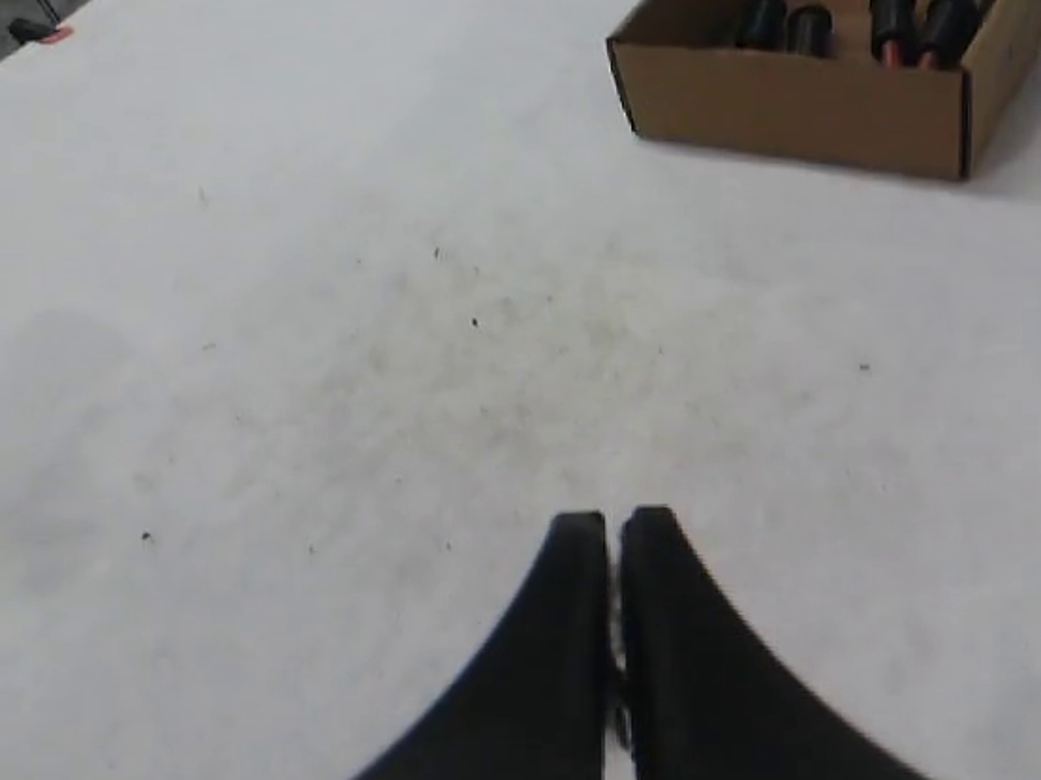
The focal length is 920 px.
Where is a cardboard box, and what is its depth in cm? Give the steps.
Pixel: (846, 109)
Opposite edges: (607, 40), (1040, 40)
Size in pixels = 1040 - 607 = 433 px
Actual size ~ 17.9 cm
Depth = focal length * actual size / size in pixels = 920 * 17.9 / 433 = 38.0 cm
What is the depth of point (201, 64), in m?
0.584
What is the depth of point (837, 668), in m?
0.239
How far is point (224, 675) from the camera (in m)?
0.281
